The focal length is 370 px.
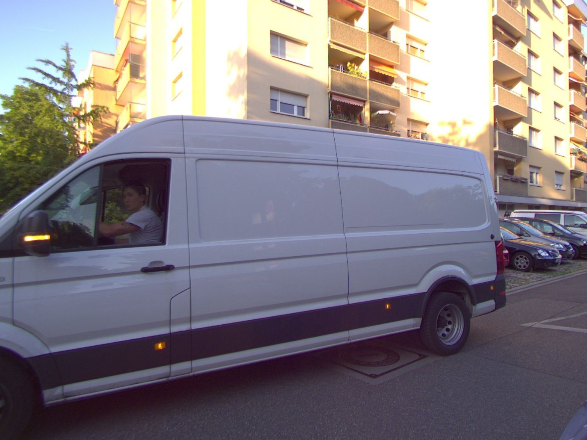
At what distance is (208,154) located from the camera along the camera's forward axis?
3.36 meters

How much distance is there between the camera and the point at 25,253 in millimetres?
2590

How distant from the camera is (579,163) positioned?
31.6m

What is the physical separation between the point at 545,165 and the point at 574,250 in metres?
17.4

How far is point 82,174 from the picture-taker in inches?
117

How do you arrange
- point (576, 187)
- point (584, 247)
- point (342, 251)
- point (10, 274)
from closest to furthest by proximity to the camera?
point (10, 274) → point (342, 251) → point (584, 247) → point (576, 187)

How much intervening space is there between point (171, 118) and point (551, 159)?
109 ft

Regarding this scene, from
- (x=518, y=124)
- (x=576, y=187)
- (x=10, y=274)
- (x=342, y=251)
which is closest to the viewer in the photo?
(x=10, y=274)

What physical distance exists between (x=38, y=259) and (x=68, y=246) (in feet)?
0.81

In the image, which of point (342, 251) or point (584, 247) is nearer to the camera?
point (342, 251)

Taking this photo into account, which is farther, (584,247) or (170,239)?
(584,247)

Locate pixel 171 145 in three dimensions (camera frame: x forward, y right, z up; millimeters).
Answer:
(3240, -1053, 621)

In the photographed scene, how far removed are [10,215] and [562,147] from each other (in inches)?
1489

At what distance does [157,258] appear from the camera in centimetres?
300

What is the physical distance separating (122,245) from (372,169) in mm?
2652

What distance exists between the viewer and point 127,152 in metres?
3.04

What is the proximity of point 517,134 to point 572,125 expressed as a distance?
1227 cm

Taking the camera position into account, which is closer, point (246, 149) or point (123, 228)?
point (123, 228)

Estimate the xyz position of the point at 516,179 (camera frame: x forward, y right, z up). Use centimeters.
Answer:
(2400, 1452, 254)

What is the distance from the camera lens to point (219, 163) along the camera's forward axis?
134 inches

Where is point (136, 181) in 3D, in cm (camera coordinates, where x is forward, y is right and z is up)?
(329, -138, 33)

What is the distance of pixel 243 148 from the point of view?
352 centimetres

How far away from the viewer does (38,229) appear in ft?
8.54
